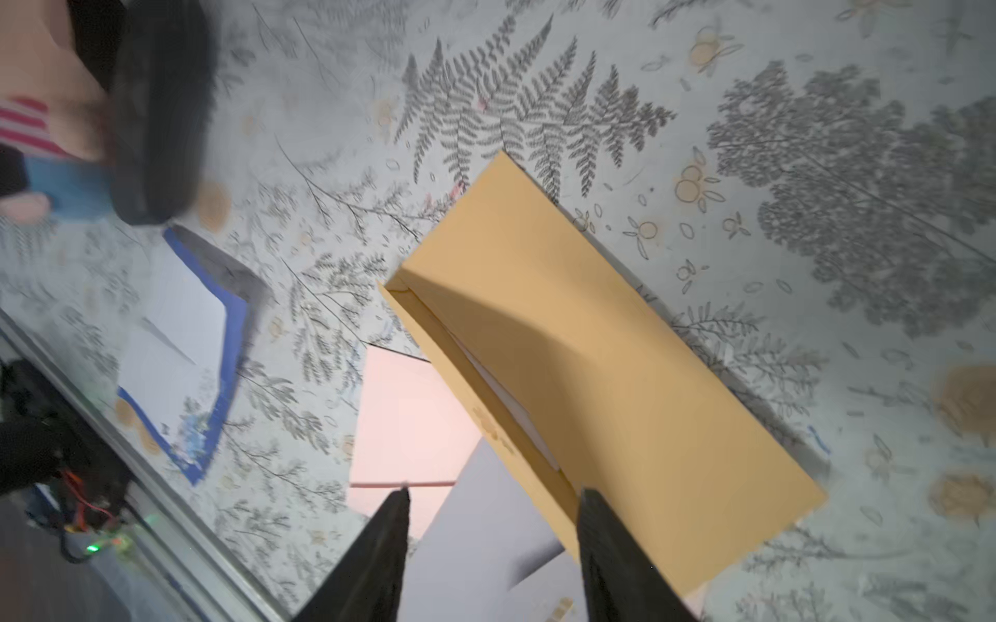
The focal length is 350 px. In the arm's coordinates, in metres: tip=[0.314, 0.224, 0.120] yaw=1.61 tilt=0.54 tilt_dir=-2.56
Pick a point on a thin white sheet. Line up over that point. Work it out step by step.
Thin white sheet: at (517, 414)
Where the gripper would land: (548, 411)
Gap right in the image: about -0.016 m
Gap up in the image: about -0.003 m
Image right, in the arm's axes = (cos(yaw), sin(yaw)) = (cos(1.61), sin(1.61)) = (-0.039, 0.999)
Image up, in the arm's axes = (-sin(yaw), cos(yaw)) = (-0.999, -0.039)
Move = gap right * image right + gap up * image up = -0.016 * (-0.039, 0.999) + (-0.003) * (-0.999, -0.039) = (0.004, -0.016) m
Goal = tip + move = (0.314, 0.224) + (0.004, -0.016) = (0.318, 0.208) m
Length of the move = sqrt(0.004^2 + (-0.016)^2) = 0.016 m
Lined up to begin with (within 0.02 m)? 0.016 < 0.02, so yes
